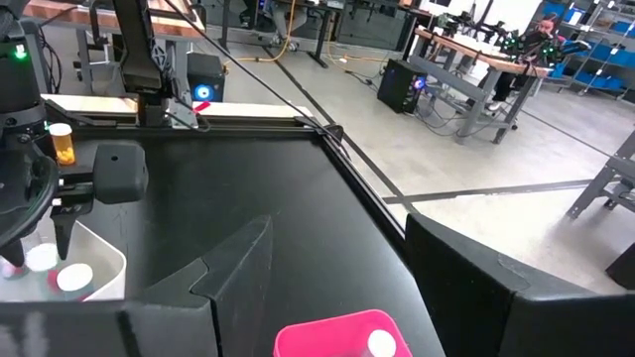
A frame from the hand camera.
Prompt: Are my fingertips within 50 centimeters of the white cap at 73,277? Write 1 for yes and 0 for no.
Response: 1

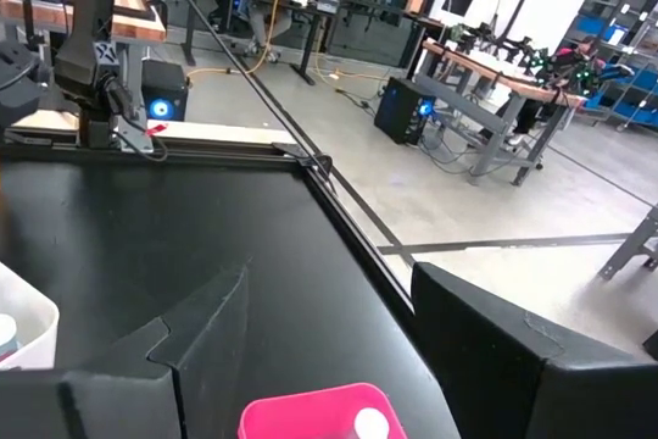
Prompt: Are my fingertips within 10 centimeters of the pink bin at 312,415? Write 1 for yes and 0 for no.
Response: 0

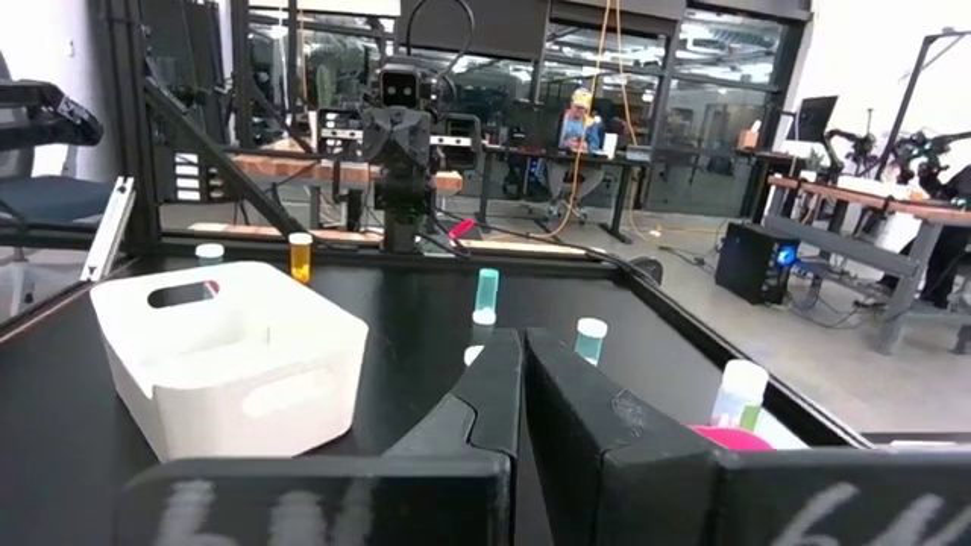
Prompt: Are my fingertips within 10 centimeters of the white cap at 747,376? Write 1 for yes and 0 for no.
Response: 0

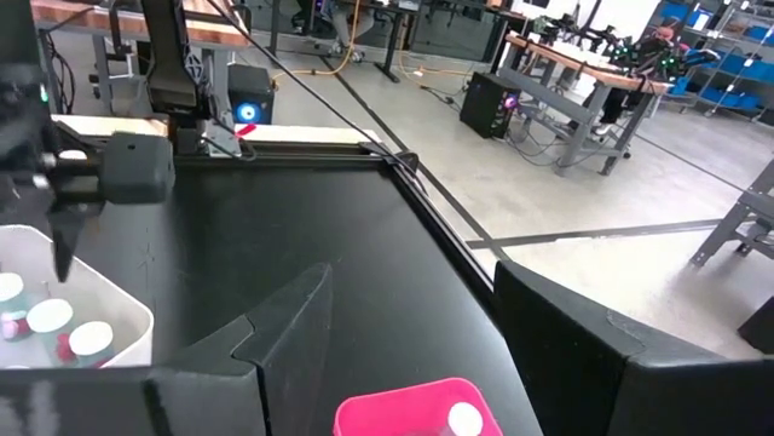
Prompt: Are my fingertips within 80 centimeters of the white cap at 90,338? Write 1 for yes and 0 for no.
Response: 1

